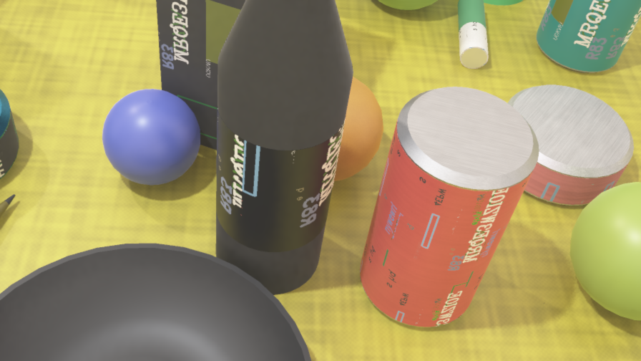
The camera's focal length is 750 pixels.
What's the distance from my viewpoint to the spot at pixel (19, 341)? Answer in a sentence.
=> It's about 36.0 cm away.
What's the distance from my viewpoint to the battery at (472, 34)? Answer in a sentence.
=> It's about 56.2 cm away.
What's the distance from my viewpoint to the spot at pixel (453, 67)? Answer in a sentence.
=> It's about 56.5 cm away.
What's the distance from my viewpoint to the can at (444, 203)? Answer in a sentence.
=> It's about 33.0 cm away.
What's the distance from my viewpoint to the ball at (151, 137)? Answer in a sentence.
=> It's about 41.5 cm away.
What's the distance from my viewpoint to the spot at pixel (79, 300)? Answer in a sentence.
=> It's about 37.9 cm away.
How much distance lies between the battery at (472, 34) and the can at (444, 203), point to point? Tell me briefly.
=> Close to 26.8 cm.
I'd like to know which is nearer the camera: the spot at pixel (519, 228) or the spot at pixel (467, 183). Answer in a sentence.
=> It looks like the spot at pixel (467, 183) is nearer.
